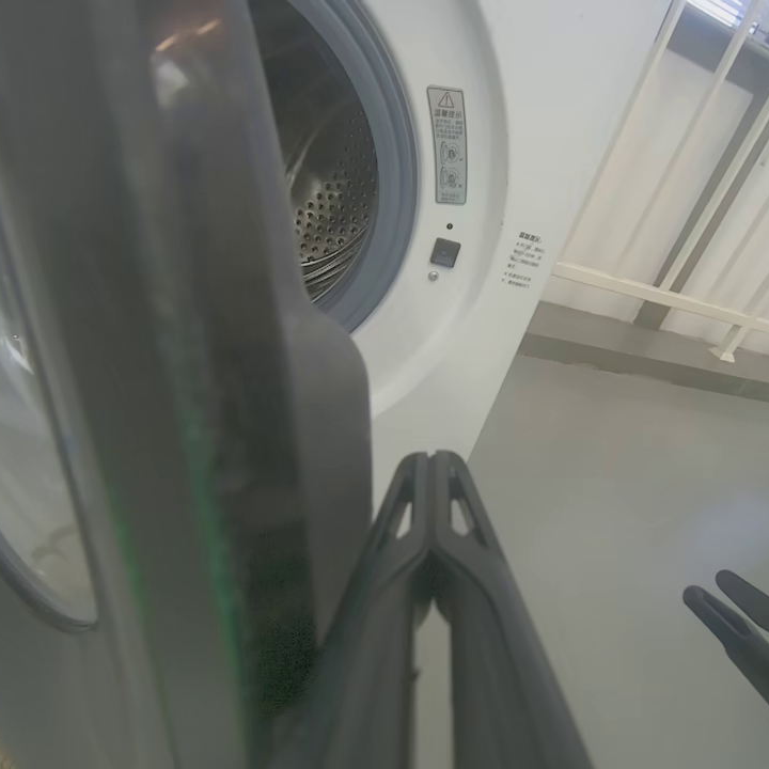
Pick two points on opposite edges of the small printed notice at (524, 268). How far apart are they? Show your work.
Real size ≈ 4.4 cm
Edge pixels: (518, 287), (535, 235)
Size in the image = √((535 - 518)² + (287 - 235)²) = 55 px
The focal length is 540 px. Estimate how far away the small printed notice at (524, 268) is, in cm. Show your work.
Distance = focal length × real size / size in the image = 540 × 4.4 / 55 = 43.2 cm
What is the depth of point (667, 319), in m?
1.61
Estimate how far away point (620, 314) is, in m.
1.58
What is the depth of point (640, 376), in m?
1.47
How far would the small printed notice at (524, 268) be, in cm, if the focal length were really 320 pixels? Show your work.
Distance = focal length × real size / size in the image = 320 × 4.4 / 55 = 25.6 cm
